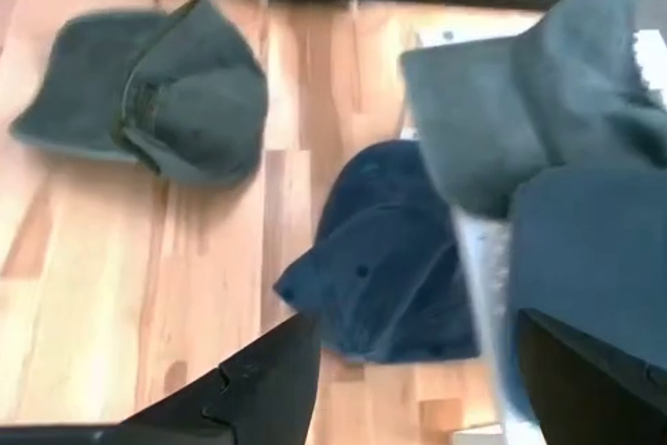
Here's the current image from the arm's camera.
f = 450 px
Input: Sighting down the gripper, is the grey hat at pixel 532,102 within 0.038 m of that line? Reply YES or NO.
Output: NO
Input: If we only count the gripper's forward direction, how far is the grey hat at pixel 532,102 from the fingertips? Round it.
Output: Measured along the approach axis, the fingertips are short of the grey hat at pixel 532,102 by 0.20 m.
